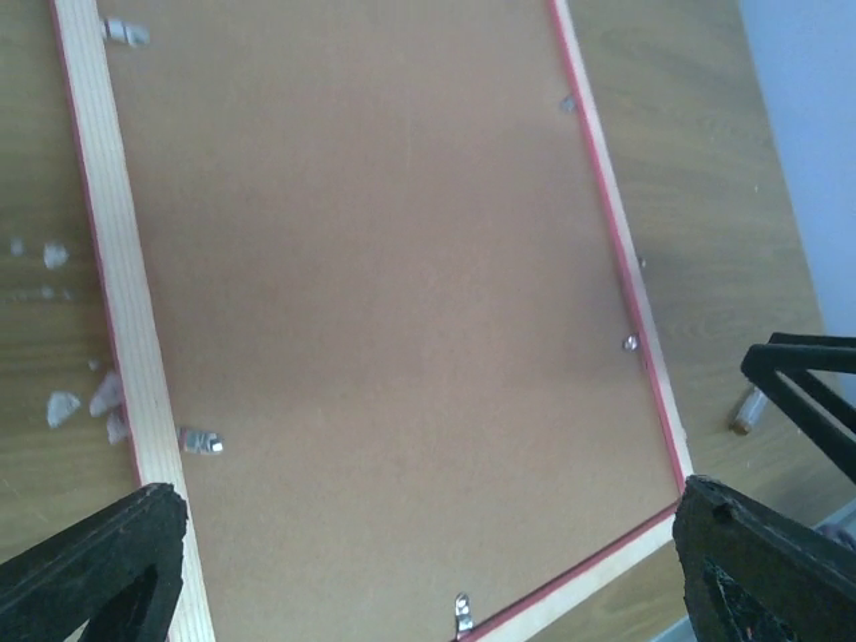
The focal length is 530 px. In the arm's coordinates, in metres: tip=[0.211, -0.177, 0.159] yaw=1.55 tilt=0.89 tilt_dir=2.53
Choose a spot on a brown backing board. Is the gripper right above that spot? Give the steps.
Brown backing board: pixel (391, 313)
Spot straight below the gripper: (224, 489)
Offset right in the picture ≈ 0.078 m
Offset up in the picture ≈ 0.087 m
Picture right, in the arm's axes = (cos(yaw), sin(yaw)) = (cos(1.55), sin(1.55)) = (0.021, 1.000)
Picture up, in the arm's axes = (-sin(yaw), cos(yaw)) = (-1.000, 0.021)
Move = offset right × picture right + offset up × picture up = 0.078 × (0.021, 1.000) + 0.087 × (-1.000, 0.021) = (-0.085, 0.080) m
Goal = tip + move = (0.211, -0.177) + (-0.085, 0.080) = (0.126, -0.097) m
Length of the move = √((-0.085)² + 0.080²) = 0.117 m
Lined up (within 0.02 m)? 0.117 ≥ 0.02, so no
